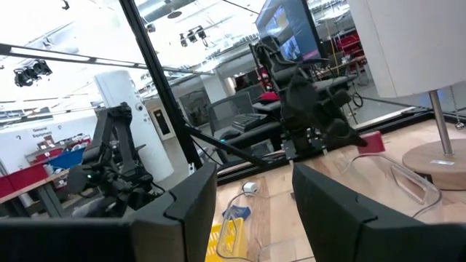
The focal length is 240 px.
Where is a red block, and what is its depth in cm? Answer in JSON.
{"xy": [373, 137], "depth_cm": 55.2}
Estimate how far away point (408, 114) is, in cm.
75.5
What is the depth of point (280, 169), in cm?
76.2
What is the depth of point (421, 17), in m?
0.341
